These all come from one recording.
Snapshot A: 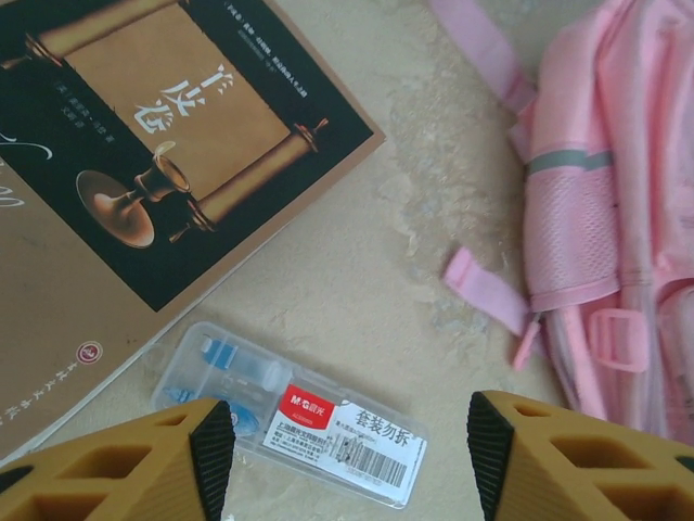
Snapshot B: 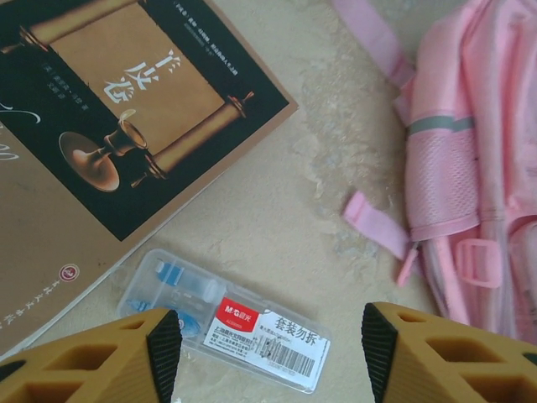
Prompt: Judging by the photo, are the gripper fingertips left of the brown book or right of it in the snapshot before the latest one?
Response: Right

